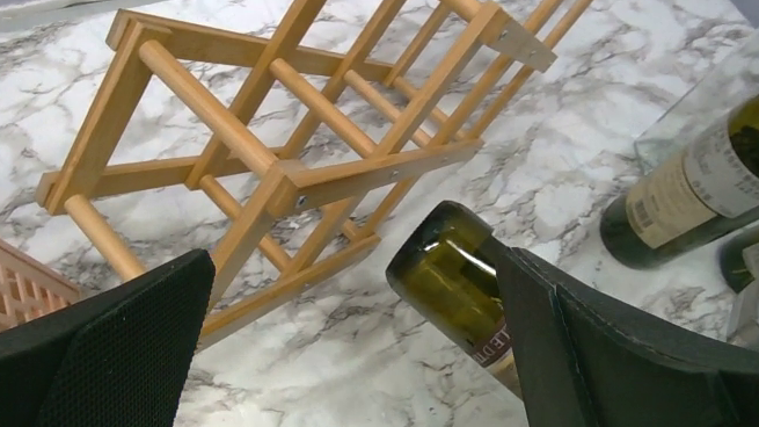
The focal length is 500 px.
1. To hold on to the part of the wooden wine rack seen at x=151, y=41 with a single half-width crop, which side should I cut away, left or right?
Right
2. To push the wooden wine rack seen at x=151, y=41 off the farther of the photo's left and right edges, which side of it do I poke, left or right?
Left
